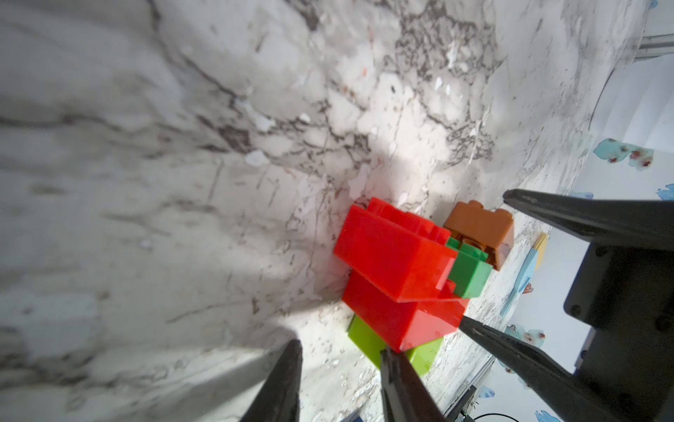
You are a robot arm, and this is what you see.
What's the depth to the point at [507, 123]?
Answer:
about 16.0 cm
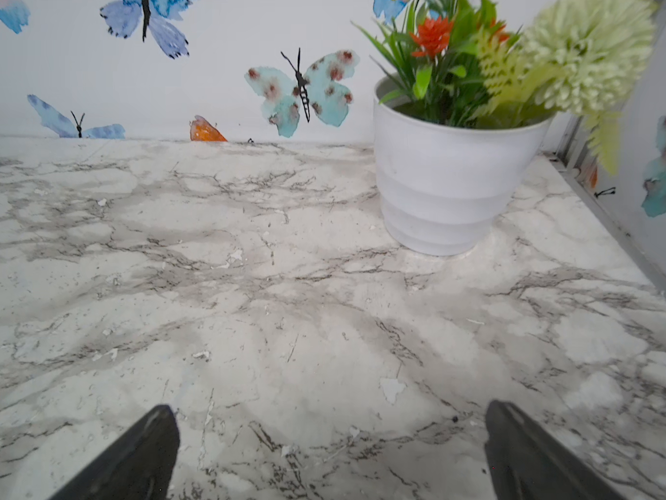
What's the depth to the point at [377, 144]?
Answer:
about 25.1 cm
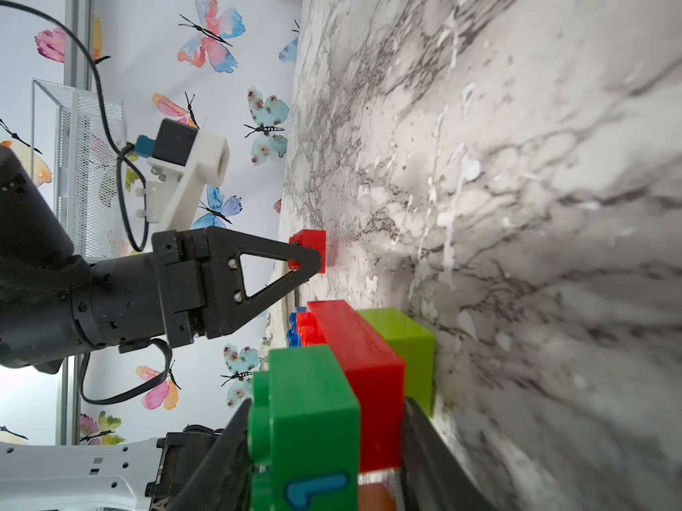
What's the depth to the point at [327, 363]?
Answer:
about 7.9 cm
